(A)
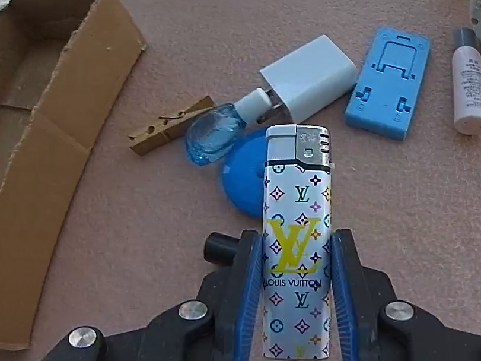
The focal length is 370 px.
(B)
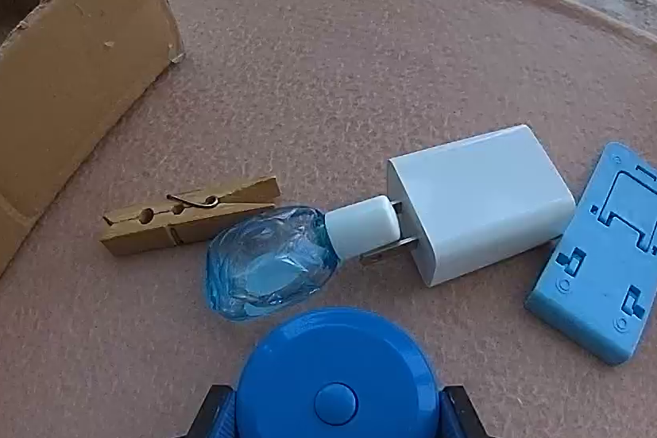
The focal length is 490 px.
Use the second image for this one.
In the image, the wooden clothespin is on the left.
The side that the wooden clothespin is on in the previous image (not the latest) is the left.
